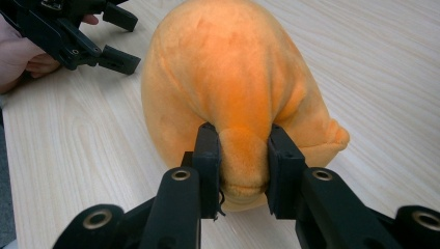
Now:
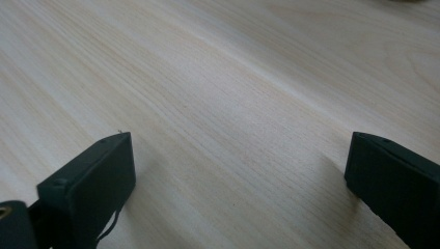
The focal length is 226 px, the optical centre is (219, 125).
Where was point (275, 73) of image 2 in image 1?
out of view
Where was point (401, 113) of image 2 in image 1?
out of view
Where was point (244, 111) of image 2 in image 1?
out of view
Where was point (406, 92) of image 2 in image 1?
out of view
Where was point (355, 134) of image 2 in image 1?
on the gripper
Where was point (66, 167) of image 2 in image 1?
on the gripper
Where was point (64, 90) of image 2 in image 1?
out of view
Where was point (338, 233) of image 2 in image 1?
out of view
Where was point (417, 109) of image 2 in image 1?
out of view
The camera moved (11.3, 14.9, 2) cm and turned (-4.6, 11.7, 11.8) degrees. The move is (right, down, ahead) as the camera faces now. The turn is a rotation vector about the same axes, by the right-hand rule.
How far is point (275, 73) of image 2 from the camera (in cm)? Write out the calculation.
Match in image 1: out of view, so can't triangulate
Estimated depth: about 12.6 cm
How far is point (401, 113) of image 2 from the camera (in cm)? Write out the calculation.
Match in image 1: out of view, so can't triangulate
Estimated depth: about 11.4 cm
